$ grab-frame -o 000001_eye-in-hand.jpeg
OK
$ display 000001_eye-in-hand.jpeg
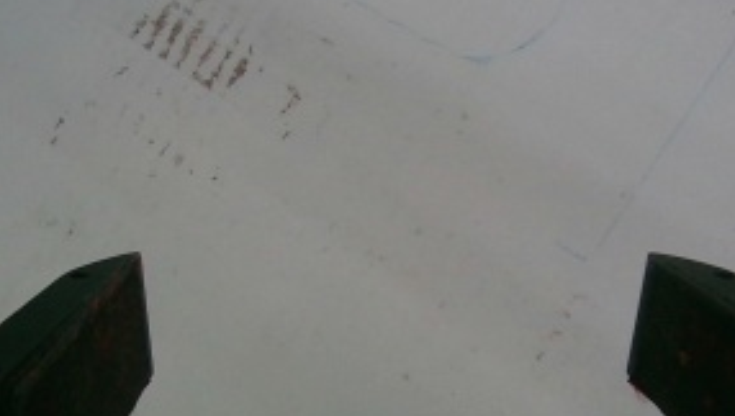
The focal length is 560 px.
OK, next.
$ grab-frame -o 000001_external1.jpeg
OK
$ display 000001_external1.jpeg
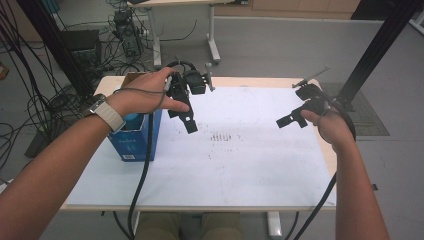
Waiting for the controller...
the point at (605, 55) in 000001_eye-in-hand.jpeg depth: 28 centimeters.
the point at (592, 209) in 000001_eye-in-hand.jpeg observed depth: 26 centimeters.
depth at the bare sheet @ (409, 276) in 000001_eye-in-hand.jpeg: 27 centimeters.
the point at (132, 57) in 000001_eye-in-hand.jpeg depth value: 32 centimeters.
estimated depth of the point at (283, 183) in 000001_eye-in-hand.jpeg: 29 centimeters.
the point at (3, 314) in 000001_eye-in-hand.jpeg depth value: 30 centimeters.
